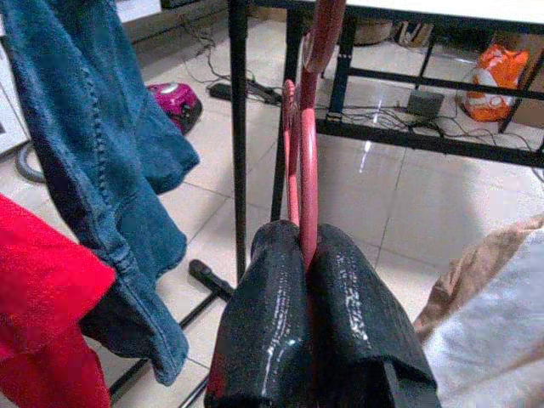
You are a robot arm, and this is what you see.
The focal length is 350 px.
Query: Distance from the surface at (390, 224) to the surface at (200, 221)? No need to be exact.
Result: In the real scene, the surface at (200, 221) and the surface at (390, 224) are separated by 59 centimeters, point to point.
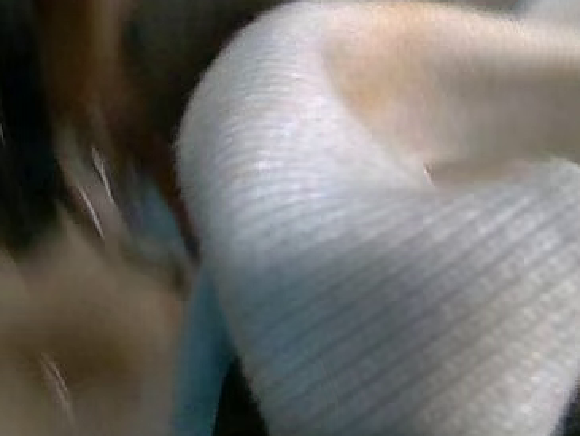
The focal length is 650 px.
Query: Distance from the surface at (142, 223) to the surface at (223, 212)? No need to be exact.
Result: In the real scene, the surface at (223, 212) and the surface at (142, 223) are separated by 87 centimeters, point to point.
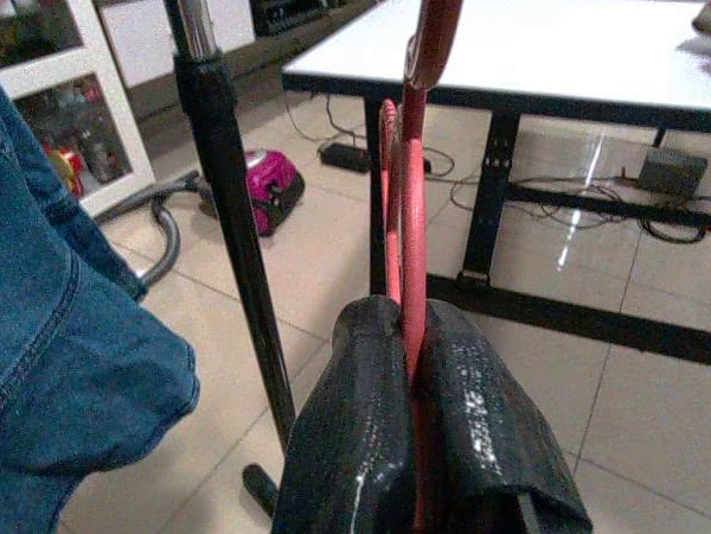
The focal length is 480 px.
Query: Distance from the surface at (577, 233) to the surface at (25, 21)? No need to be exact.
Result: In the real scene, the surface at (25, 21) and the surface at (577, 233) are separated by 137 centimeters, point to point.
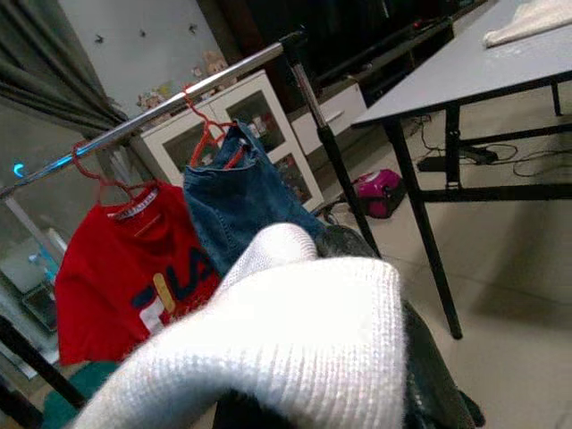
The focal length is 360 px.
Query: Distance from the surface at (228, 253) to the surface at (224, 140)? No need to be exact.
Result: In the real scene, the surface at (224, 140) and the surface at (228, 253) are separated by 22 centimeters, point to point.
